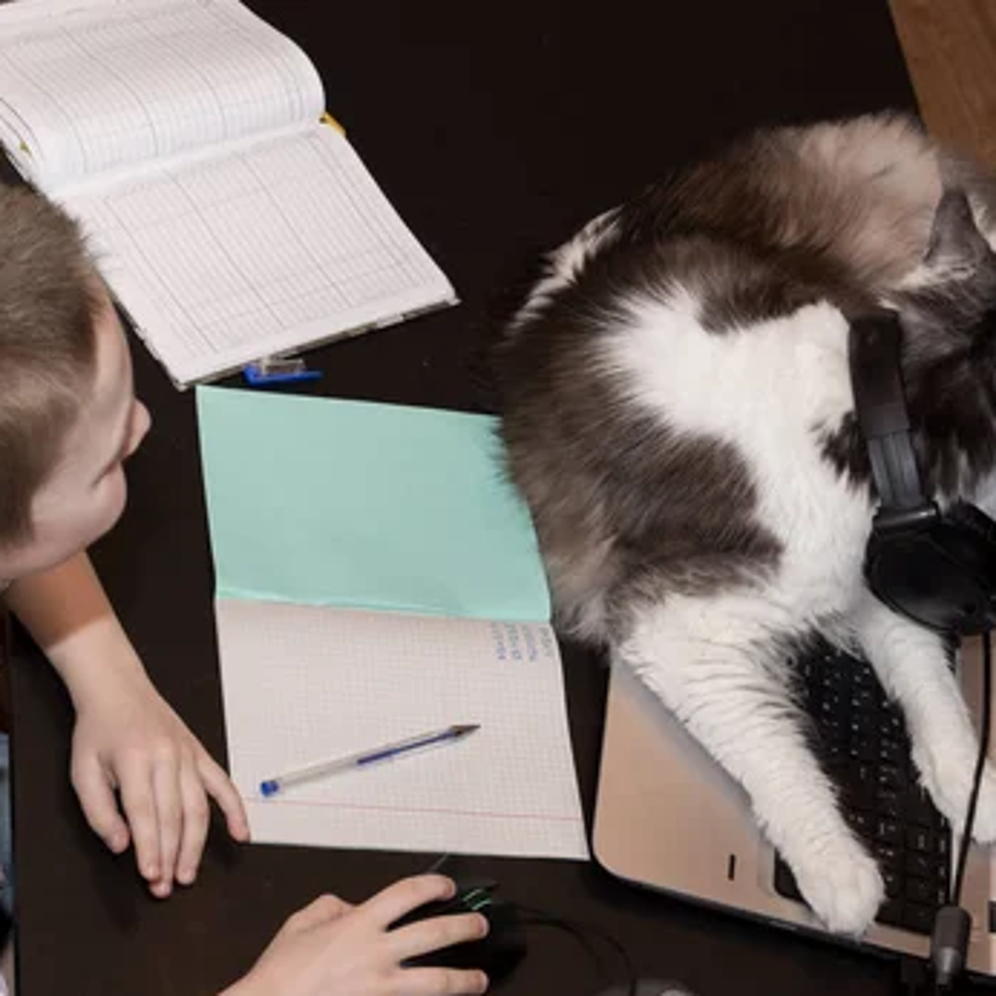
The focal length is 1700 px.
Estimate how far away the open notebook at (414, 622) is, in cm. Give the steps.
Edges: (385, 402), (385, 851)
Physical size across the line of sight ≈ 32.2 cm
Apparent size = 851 - 402 = 449 px
Depth = focal length × physical size / apparent size = 1700 × 32.2 / 449 = 121.9 cm
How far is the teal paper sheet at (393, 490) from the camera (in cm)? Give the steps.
Edges: (204, 492), (531, 523)
Physical size across the line of sight ≈ 24.7 cm
Apparent size = √((531 - 204)² + (523 - 492)²) = 328 px
Depth = focal length × physical size / apparent size = 1700 × 24.7 / 328 = 128.0 cm
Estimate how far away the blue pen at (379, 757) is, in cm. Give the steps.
Edges: (258, 791), (477, 725)
Physical size across the line of sight ≈ 15.4 cm
Apparent size = √((477 - 258)² + (791 - 725)²) = 229 px
Depth = focal length × physical size / apparent size = 1700 × 15.4 / 229 = 114.3 cm
